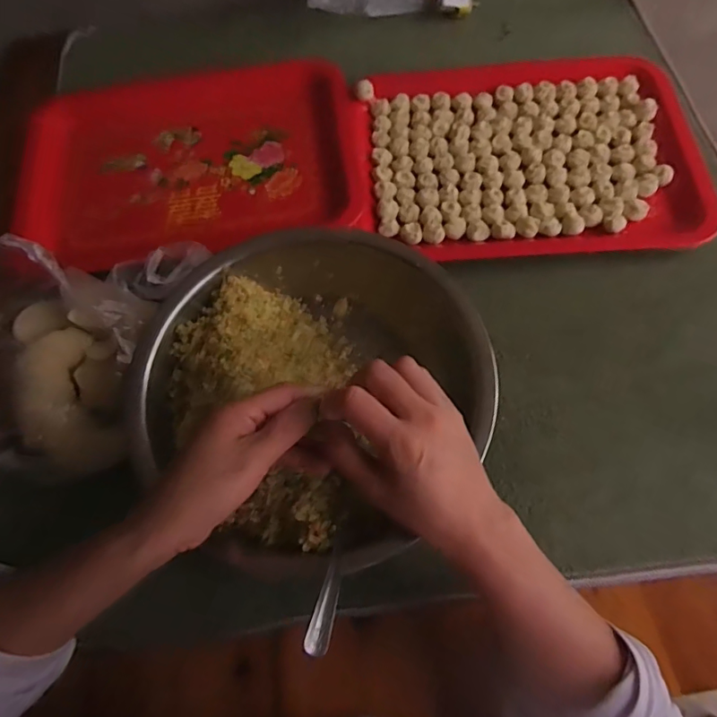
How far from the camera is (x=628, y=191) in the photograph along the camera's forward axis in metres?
0.524

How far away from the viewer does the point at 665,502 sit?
0.415 metres

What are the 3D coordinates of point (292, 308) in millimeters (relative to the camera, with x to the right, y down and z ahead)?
(-63, -48, 489)

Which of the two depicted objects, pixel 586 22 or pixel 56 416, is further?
pixel 586 22

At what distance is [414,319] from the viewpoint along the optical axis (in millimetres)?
482

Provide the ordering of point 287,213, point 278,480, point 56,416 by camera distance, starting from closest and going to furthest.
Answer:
1. point 278,480
2. point 56,416
3. point 287,213

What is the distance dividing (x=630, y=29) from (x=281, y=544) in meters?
0.737

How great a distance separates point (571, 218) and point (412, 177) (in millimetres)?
170

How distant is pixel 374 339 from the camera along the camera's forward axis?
49.4 cm

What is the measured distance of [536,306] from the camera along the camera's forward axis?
0.495 meters

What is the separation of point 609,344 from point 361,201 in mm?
283

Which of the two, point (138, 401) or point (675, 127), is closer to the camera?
point (138, 401)

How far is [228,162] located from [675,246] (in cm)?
48.0

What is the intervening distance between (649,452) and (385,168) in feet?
1.253

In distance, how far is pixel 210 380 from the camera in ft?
1.316

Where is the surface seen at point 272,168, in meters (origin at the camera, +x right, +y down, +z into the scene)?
(-0.098, -0.217, 0.579)

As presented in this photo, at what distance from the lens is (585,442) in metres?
0.437

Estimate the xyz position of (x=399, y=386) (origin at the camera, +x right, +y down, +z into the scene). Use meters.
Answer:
(0.025, 0.017, 0.312)

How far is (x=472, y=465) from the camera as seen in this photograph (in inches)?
12.92

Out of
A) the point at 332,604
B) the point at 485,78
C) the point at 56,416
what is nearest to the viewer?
the point at 332,604

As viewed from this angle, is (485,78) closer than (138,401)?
No

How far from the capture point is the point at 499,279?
50.6cm

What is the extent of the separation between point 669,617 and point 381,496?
0.263 m
